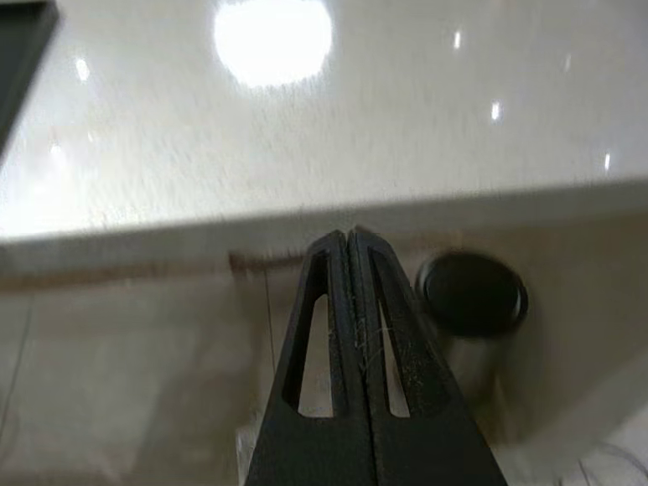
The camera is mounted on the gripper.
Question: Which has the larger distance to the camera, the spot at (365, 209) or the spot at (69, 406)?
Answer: The spot at (69, 406).

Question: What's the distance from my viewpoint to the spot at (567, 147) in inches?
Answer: 16.6 inches.

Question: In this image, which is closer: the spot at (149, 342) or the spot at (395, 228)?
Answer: The spot at (395, 228).

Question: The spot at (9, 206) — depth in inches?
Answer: 14.9 inches.

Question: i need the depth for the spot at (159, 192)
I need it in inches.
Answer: 15.3 inches.

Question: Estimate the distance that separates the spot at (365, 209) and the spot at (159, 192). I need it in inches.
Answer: 5.9 inches.

